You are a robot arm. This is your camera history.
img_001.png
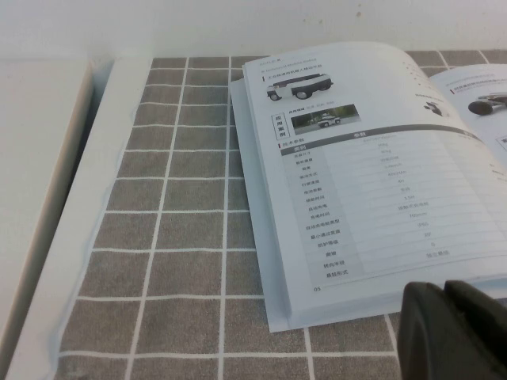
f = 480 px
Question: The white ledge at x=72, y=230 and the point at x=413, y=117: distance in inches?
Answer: 11 in

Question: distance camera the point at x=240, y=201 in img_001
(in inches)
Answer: 16 in

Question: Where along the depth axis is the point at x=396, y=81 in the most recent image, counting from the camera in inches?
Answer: 18 in

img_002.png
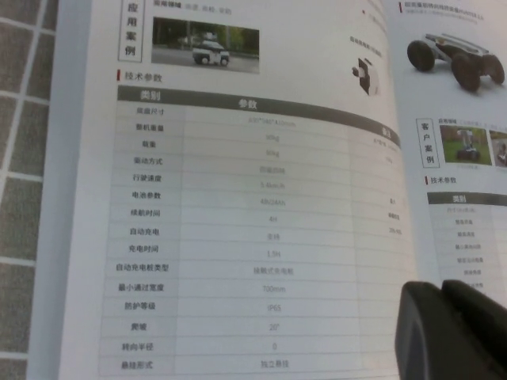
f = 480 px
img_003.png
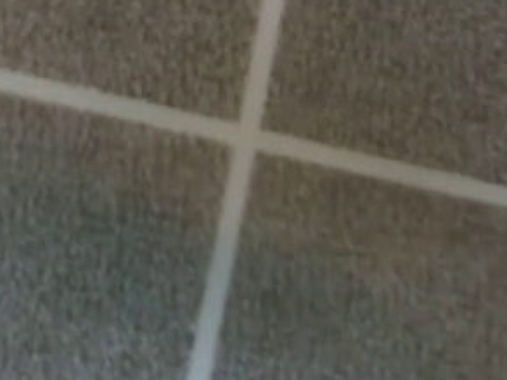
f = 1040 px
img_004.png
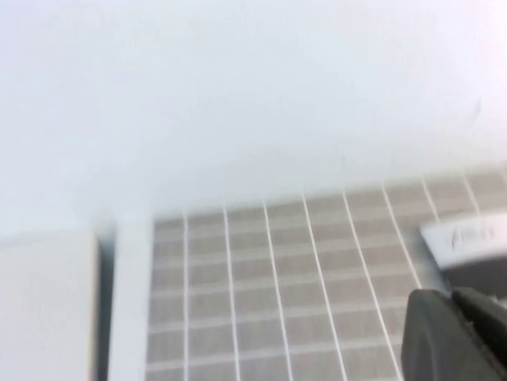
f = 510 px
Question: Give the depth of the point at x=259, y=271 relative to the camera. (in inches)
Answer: 23 in

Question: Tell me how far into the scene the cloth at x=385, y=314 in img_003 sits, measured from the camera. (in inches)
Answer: 7 in

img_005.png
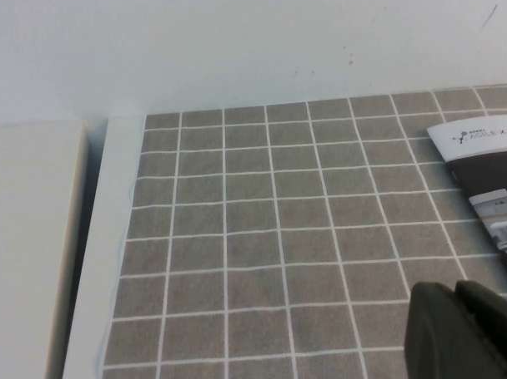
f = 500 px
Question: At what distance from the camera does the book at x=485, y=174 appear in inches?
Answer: 20 in

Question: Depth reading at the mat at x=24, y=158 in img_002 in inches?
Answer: 9 in

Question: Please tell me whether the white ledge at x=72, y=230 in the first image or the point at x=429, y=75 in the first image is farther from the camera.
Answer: the point at x=429, y=75 in the first image

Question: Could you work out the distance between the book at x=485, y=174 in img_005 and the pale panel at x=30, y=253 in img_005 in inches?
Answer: 18 in

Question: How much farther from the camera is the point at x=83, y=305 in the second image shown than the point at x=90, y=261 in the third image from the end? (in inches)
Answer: 1 in

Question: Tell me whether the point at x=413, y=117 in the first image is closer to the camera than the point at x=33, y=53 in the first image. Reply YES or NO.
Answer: YES

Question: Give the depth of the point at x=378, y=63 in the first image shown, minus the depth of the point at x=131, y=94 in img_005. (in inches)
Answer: -5 in

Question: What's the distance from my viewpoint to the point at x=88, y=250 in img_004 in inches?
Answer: 25 in

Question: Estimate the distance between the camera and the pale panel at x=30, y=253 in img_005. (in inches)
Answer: 19 in

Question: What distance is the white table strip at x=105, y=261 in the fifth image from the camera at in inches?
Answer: 19 in

